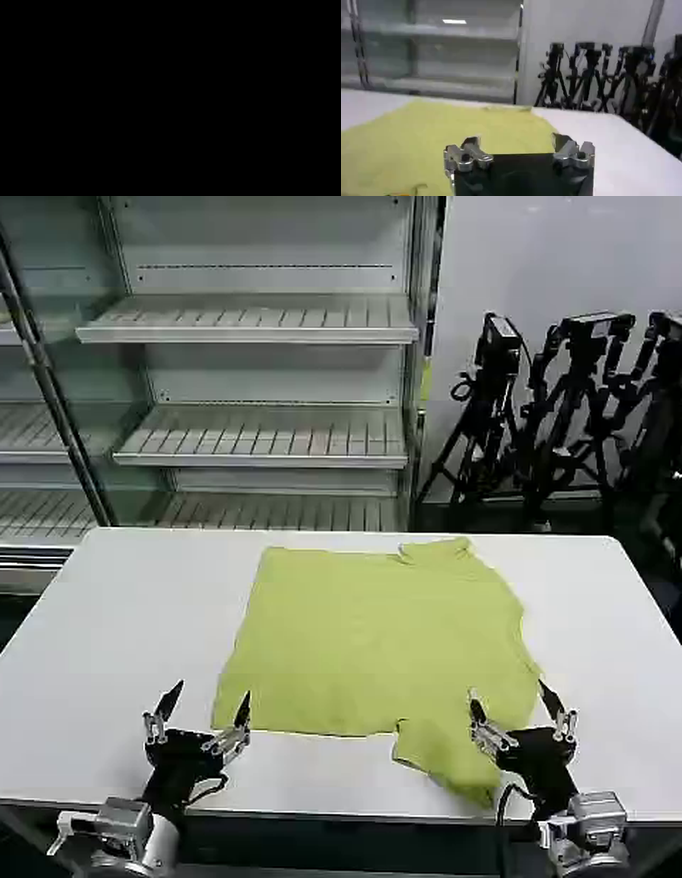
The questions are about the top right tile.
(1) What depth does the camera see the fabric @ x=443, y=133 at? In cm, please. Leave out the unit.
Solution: 44.4
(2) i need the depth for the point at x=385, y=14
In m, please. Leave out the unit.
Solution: 1.191
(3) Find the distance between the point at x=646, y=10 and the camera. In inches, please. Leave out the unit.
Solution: 57.6
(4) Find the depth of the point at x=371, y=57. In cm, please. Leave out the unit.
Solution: 111.1
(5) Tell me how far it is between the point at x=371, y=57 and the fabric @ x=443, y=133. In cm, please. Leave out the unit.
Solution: 105.2
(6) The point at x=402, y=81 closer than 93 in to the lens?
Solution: yes
